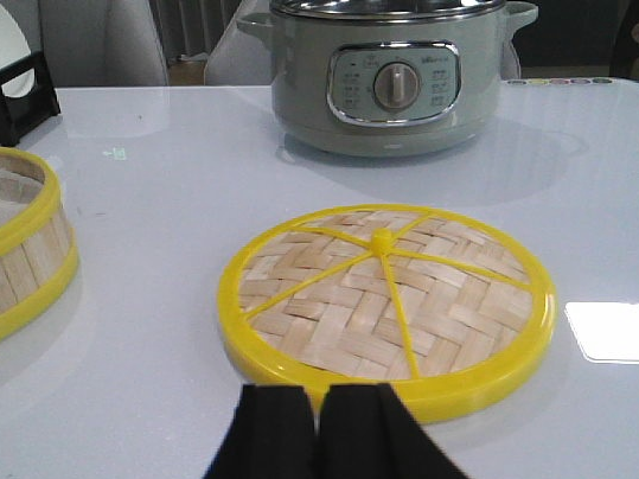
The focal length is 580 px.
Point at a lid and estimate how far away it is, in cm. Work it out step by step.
Position in the image: (385, 310)
Opposite edges: (219, 281), (550, 336)
Span in pixels = sqrt((550 - 219)^2 + (336 - 281)^2) = 336 px
Actual span ≈ 21.1 cm
Depth = focal length * actual span / span in pixels = 580 * 21.1 / 336 = 36.4 cm
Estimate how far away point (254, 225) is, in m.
0.503
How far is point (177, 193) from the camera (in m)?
0.561
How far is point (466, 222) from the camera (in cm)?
44.8
